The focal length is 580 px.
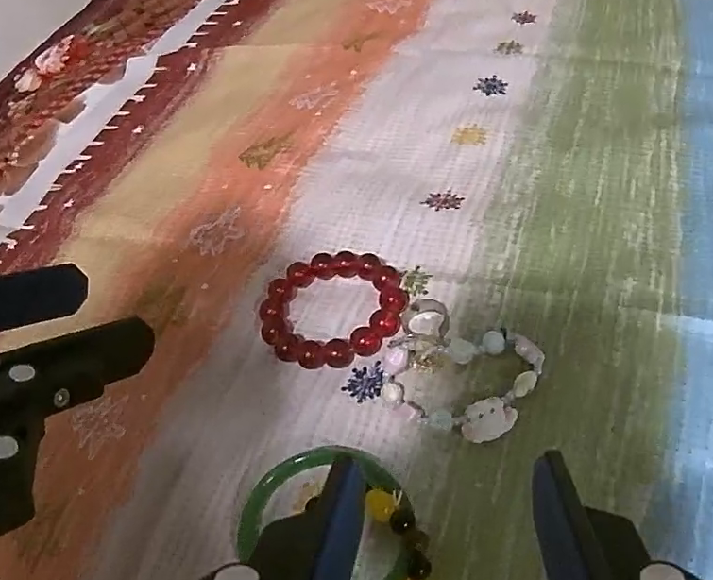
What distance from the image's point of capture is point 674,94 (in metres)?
0.335

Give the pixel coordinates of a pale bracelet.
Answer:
(483, 385)

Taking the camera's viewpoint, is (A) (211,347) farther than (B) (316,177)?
No

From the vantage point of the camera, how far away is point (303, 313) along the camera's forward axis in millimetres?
294

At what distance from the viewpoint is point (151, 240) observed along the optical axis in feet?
1.202

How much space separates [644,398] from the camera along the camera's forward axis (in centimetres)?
21.8

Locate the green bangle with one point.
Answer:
[272,482]

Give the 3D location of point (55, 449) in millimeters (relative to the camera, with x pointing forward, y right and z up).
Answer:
(276, -166, -81)

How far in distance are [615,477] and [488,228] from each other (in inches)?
5.81

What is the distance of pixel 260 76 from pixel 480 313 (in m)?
0.315

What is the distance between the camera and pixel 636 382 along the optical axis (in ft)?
0.735

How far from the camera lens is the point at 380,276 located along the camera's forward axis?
0.297 m

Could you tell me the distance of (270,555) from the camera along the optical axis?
0.290 feet

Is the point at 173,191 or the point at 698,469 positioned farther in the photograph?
the point at 173,191

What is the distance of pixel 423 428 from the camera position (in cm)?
23.9

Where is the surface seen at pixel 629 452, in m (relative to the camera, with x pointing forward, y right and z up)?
(0.206, 0.108, -0.064)

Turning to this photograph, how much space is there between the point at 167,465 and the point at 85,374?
0.129 metres

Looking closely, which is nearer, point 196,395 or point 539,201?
point 196,395

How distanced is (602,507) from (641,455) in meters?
0.028
